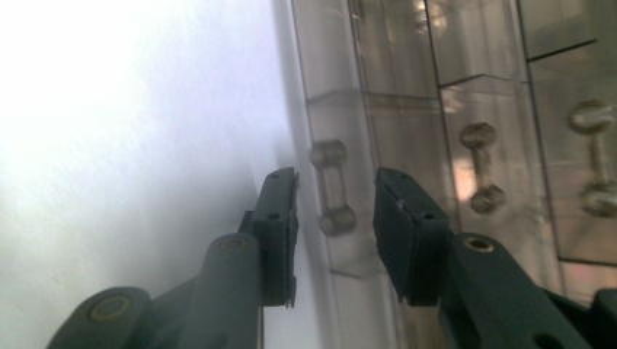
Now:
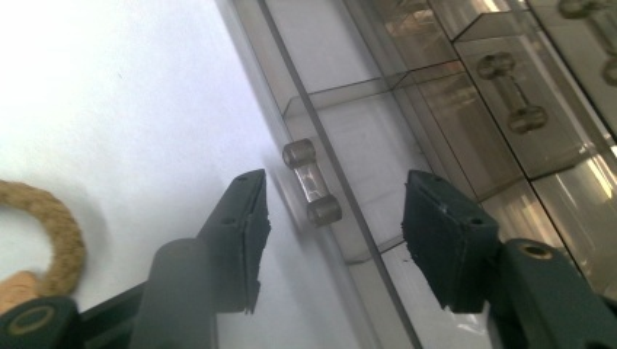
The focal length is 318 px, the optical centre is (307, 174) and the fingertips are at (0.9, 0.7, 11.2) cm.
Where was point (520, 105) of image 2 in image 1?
[487, 184]
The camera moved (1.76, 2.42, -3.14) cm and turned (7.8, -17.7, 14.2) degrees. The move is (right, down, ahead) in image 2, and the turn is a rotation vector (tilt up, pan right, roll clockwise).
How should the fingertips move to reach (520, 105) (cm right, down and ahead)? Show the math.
In image 1: (487, 184)
Lens distortion: small
Without the rotation = (487, 184) rotated by (-7.8, 17.7, -14.2) degrees = (653, 164)
Shift in x = 653 − 520 = 133 px
Pixels from centre = 653 − 307 = 346 px
Depth = (focal length × move right − pixels from centre × move ahead) / shift = (318 × 1.76 − 346 × (-3.14)) / 133 = (559.68 − (-1086.44)) / 133 = 1646.12 / 133 = 12.4 cm
Right of the camera = (x − centre x) × depth / focal length = (520 − 307) × 12.4 / 318 = 8.3 cm
Down from the camera = (y − centre y) × depth / focal length = (105 − 174) × 12.4 / 318 = -2.7 cm
From the fingertips = (right, down, depth) − fingertips = (8.3, -2.7, 12.4) − (0.9, 0.7, 11.2) = (7.4, -3.4, 1.2) cm
Between the fingers? no
